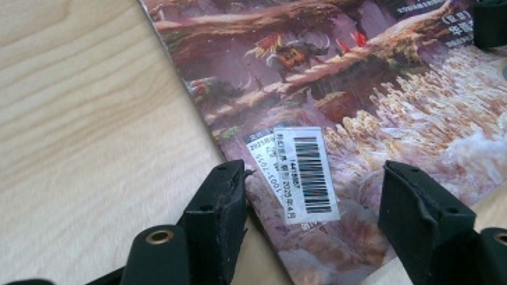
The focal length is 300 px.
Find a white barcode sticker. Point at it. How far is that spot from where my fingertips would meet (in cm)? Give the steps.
Where the fingertips would meet: at (310, 187), depth ≈ 11.4 cm
White barcode sticker: at (307, 199), depth ≈ 9.7 cm
Forward = object depth - fingertip depth = 9.7 - 11.4 = -1.7 cm
Right of the fingertips ≈ -0.2 cm
Down from the fingertips ≈ 0.3 cm
Straight-line distance = sqrt(forward^2 + right^2 + down^2) = sqrt((-1.7)^2 + (-0.2)^2 + 0.3^2) = 1.7 cm
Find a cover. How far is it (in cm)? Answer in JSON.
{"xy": [342, 84], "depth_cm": 13.4}
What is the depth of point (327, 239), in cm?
9.4
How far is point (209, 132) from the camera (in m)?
0.124
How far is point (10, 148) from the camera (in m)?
0.109
